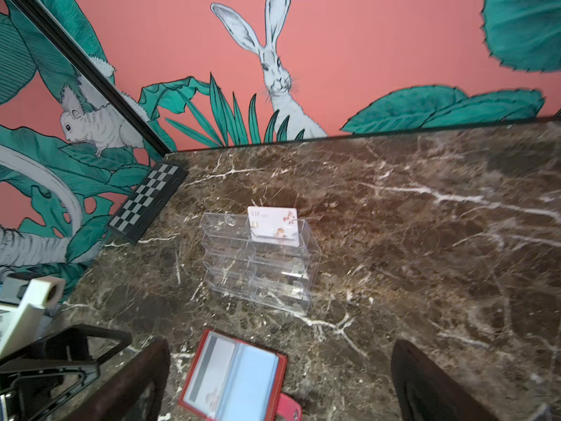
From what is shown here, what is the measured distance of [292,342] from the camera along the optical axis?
1.137ft

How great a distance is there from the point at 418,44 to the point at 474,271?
0.343m

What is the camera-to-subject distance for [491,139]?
0.404 m

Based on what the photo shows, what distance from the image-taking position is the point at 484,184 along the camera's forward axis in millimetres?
368

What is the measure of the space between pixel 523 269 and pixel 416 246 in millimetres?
117

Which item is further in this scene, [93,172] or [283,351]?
[93,172]

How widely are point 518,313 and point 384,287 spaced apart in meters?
0.142

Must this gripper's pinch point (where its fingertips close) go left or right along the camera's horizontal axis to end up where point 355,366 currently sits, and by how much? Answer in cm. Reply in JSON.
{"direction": "right", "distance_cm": 9.7}

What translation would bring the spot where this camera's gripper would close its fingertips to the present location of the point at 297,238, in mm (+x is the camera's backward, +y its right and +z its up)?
(-253, 25, 14)

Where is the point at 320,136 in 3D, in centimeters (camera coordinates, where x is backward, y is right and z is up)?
(-60.9, 10.3, 17.6)

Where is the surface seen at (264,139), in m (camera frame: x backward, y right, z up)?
(-0.682, -0.046, 0.190)

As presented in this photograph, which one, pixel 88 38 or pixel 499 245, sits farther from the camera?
pixel 88 38

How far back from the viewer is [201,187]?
652mm

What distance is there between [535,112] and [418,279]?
36.1 centimetres

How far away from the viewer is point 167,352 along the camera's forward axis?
0.084m

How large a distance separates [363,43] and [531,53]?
0.244m

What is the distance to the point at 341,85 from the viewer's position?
0.493 metres

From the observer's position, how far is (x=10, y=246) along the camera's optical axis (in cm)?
55.4

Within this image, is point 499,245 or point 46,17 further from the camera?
point 46,17

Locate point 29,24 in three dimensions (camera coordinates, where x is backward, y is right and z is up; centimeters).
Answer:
(-57.0, -60.5, 41.7)

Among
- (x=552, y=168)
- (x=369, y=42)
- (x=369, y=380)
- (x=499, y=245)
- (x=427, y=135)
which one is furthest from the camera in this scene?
(x=427, y=135)

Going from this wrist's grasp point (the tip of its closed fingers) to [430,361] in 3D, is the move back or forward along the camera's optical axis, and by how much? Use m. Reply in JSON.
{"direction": "back", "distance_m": 0.022}

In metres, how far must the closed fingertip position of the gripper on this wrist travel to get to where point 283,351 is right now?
0.289

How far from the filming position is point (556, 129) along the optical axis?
0.373 metres

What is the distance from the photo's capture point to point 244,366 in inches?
13.55

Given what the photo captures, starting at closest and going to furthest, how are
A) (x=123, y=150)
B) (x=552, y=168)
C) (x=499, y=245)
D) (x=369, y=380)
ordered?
(x=369, y=380) → (x=499, y=245) → (x=552, y=168) → (x=123, y=150)

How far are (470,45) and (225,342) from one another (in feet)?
1.923
